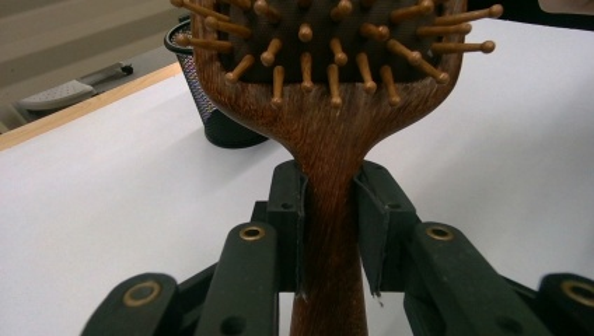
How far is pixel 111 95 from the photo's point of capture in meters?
0.44

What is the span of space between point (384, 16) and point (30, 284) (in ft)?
0.89

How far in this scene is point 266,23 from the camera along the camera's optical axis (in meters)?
0.08

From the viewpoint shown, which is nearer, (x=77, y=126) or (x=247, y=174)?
(x=247, y=174)

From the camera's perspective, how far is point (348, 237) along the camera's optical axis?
87mm

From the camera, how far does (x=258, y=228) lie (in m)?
0.07

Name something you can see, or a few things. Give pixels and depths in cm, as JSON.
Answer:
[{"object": "hairbrush", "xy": [329, 140], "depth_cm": 8.6}]

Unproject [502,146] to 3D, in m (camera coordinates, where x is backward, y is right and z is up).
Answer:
(-0.251, 0.170, 0.018)

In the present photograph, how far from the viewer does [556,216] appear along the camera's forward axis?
0.20 m

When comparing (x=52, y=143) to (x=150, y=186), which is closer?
(x=150, y=186)

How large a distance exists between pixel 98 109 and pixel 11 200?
0.491ft

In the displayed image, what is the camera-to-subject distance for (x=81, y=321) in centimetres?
18.5

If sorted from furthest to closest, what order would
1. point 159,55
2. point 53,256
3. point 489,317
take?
1. point 159,55
2. point 53,256
3. point 489,317

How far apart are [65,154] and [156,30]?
122.9 cm

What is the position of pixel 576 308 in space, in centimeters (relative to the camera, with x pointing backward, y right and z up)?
(-5.3, 4.9, -2.4)

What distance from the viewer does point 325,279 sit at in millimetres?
84

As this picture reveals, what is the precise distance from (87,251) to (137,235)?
0.121ft

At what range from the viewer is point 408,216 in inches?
2.80
